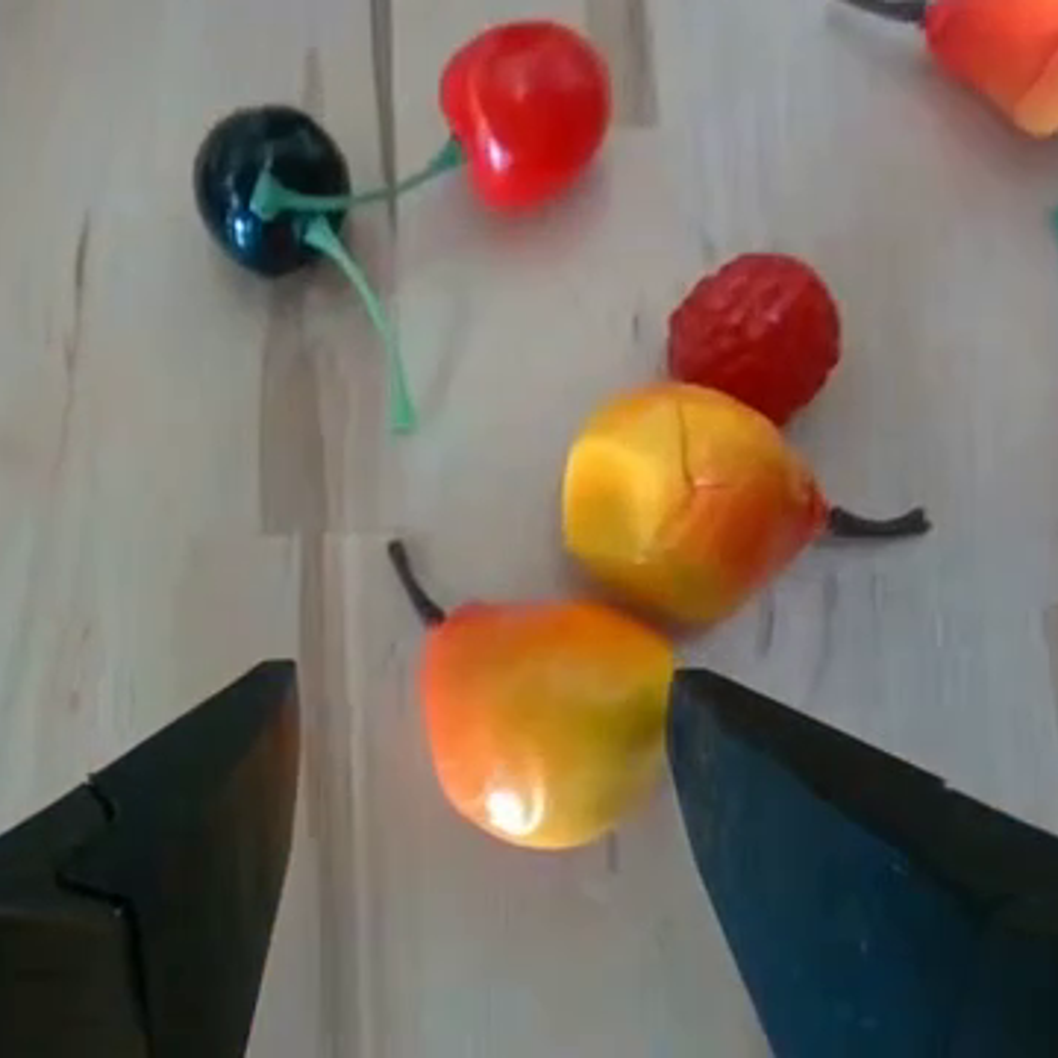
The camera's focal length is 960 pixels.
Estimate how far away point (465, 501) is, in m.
0.145
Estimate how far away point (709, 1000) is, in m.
0.125
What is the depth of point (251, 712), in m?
0.091
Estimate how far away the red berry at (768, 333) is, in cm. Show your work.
True span ≈ 2.2 cm
Endpoints: (686, 297), (836, 363)
Span in the image = sqrt((836 - 686)^2 + (363 - 297)^2) = 164 px
Distance = focal length * true span / span in the image = 960 * 2.2 / 164 = 12.9 cm
